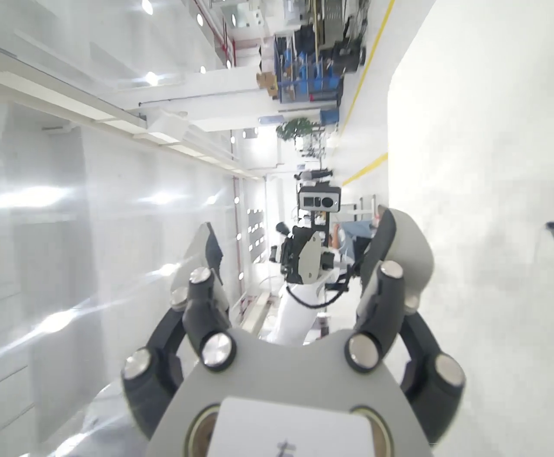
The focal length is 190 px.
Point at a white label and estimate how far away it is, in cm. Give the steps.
Pixel: (249, 427)
Edge pixels: (215, 427), (370, 427)
Span in the image = 370 - 215 = 155 px
Physical span ~ 3.7 cm
Distance = focal length * physical span / span in the image = 190 * 3.7 / 155 = 4.5 cm
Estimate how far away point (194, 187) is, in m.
5.894
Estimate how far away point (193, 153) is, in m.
5.775
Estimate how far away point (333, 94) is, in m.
4.793
